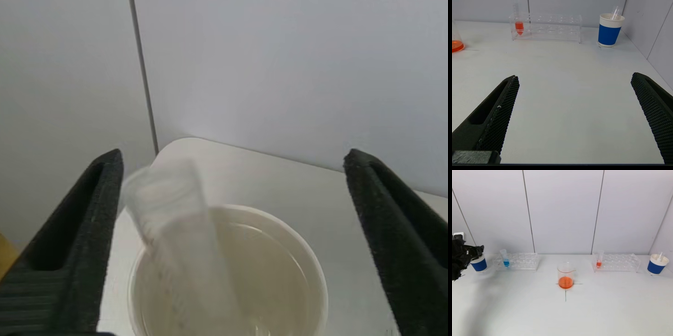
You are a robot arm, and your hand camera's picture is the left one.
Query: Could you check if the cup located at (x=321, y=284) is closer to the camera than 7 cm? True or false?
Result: False.
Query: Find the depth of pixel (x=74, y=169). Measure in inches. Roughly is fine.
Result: 18 in.
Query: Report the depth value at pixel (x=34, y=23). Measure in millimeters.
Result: 303 mm.
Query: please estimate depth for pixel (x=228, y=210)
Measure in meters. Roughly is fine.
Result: 0.18 m.
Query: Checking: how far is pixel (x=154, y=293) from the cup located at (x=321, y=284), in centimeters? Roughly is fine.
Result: 7 cm.
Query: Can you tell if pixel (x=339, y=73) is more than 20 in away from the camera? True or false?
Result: False.
